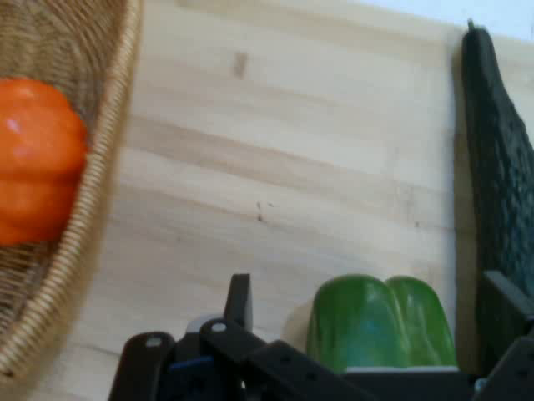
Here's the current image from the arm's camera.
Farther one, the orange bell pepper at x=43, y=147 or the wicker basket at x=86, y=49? the wicker basket
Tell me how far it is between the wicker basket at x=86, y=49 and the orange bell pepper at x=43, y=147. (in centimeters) 12.4 centimeters
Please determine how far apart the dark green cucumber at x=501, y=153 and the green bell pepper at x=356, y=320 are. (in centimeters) 14.0 centimeters
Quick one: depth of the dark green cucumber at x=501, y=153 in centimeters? 29.0 centimeters
